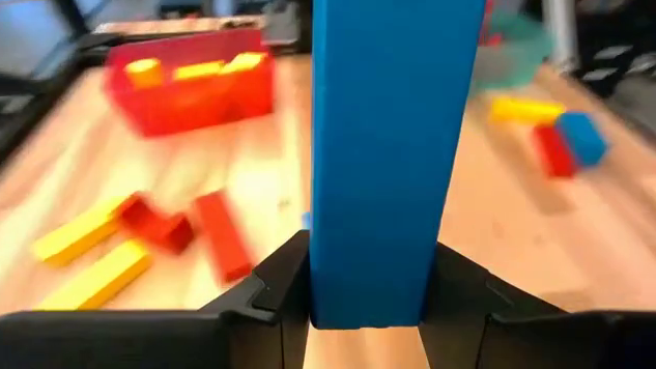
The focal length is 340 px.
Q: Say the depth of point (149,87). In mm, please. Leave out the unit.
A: 354
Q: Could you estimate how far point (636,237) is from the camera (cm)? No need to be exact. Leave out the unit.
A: 29
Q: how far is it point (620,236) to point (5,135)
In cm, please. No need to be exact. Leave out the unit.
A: 64
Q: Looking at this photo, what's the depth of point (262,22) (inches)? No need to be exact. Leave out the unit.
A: 25
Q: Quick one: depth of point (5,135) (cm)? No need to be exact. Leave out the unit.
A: 38
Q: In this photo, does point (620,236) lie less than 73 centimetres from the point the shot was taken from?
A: Yep
